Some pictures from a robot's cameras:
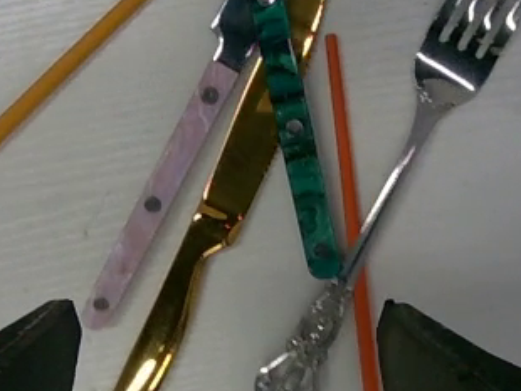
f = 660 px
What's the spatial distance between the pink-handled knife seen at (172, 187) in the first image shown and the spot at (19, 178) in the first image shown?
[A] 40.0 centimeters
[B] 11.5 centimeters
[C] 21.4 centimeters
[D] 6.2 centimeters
D
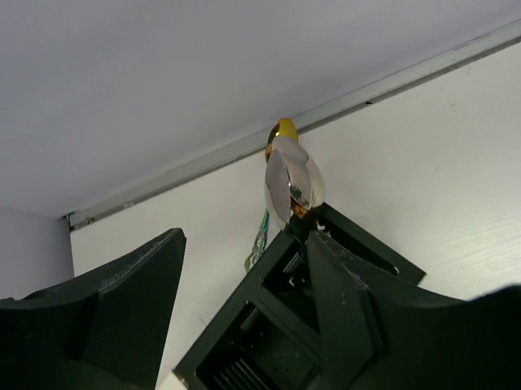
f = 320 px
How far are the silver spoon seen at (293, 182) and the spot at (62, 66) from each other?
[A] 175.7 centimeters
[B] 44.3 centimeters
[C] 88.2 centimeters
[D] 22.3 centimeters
D
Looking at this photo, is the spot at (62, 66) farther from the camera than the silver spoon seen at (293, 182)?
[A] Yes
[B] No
A
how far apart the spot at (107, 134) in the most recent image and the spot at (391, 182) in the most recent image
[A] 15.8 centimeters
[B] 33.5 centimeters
B
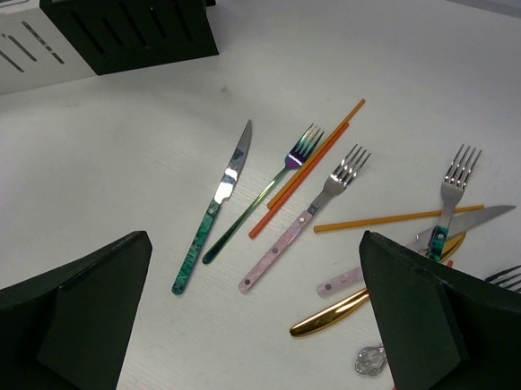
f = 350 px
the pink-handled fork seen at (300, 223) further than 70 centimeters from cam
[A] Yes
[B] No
B
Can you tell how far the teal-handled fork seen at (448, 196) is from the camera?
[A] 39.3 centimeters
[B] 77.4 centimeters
A
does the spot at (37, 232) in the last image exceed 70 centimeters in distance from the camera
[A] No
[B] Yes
A
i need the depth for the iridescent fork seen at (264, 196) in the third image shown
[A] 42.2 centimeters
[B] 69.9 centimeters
A
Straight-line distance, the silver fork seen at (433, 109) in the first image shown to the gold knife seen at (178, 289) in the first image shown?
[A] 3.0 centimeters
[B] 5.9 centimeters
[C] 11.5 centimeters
C
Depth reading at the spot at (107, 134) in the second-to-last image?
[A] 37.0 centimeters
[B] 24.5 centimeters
A
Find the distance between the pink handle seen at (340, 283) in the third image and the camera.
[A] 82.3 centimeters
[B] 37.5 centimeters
B
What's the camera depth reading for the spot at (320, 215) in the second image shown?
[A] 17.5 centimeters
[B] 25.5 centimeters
B
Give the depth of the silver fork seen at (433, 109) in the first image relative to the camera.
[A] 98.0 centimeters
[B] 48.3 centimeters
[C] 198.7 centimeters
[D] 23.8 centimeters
D
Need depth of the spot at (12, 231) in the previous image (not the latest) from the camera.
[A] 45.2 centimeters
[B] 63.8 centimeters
A
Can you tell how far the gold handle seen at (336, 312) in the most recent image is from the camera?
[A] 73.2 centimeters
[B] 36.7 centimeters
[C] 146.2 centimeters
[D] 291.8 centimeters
B
